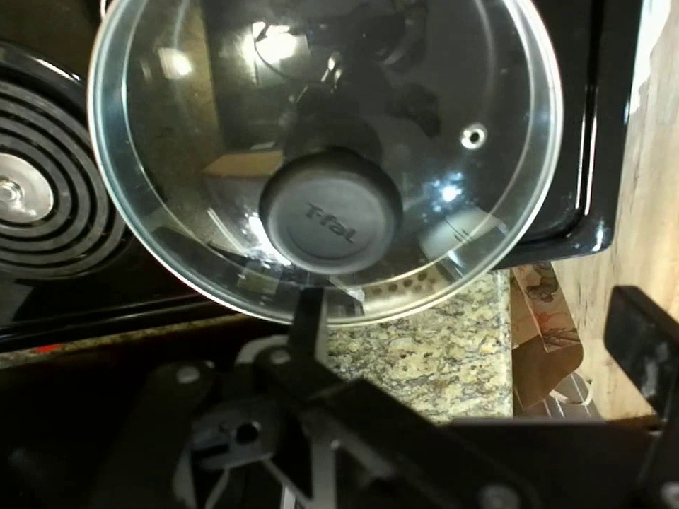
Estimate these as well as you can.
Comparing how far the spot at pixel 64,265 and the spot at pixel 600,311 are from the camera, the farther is the spot at pixel 600,311.
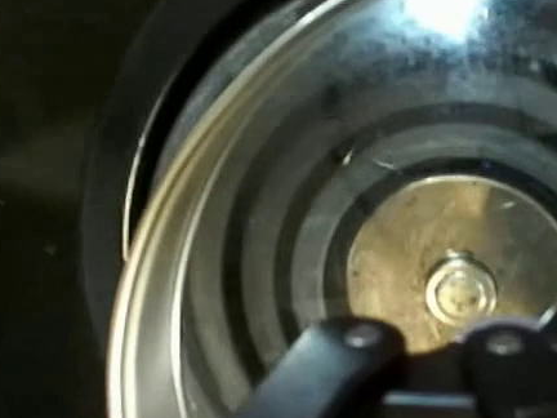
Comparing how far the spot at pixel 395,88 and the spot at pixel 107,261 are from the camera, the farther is the spot at pixel 107,261.
